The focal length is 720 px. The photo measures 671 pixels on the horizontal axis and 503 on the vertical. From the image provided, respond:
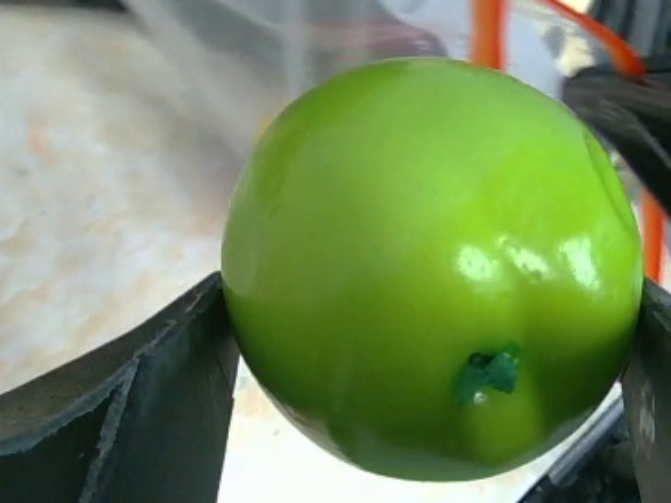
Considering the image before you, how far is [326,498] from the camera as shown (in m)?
0.456

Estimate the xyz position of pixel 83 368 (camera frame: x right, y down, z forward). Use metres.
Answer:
(-0.034, 0.016, 0.103)

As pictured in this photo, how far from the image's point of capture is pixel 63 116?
398 millimetres

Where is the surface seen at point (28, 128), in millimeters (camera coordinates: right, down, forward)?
(-157, -64, 386)

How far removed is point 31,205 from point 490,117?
32.5cm

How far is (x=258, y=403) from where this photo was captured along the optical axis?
0.440 meters

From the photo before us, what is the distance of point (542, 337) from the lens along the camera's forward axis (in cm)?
10.5

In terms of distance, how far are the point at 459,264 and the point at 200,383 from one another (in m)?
0.048

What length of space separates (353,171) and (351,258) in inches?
0.52

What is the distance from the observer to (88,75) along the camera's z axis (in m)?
0.409

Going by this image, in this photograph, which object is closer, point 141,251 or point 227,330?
point 227,330

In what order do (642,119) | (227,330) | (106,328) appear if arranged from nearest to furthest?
(227,330) < (642,119) < (106,328)

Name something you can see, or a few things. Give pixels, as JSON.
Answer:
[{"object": "clear zip-top bag", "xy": [366, 2]}]

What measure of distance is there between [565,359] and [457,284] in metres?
0.023

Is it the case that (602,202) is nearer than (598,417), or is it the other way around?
(602,202)

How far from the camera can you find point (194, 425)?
11.8 centimetres

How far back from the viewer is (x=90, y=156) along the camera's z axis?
403 millimetres

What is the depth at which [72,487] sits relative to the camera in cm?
8.1
